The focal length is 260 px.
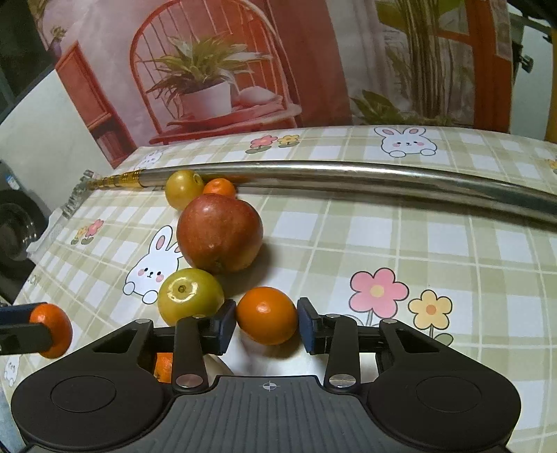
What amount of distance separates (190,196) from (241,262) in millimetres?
125

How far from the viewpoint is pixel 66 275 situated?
0.303 metres

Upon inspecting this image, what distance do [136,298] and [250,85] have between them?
19.96 inches

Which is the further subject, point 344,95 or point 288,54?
point 344,95

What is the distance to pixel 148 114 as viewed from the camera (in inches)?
24.83

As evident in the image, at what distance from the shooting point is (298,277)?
0.632ft

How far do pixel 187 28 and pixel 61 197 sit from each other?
1.256 metres

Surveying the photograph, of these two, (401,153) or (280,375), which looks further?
(401,153)

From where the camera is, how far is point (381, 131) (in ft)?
0.988

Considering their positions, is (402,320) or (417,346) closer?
(417,346)

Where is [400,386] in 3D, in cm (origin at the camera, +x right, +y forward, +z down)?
(3.3, 5.1, 3.5)

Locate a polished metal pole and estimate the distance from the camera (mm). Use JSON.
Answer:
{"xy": [348, 174], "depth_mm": 216}

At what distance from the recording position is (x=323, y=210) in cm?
23.1

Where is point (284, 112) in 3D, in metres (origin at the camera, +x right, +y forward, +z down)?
(0.043, 0.547, -0.301)

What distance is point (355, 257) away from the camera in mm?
188

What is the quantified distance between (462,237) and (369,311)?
10.0 cm

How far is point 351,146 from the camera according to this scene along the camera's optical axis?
11.49 inches

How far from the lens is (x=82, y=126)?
37.84 inches
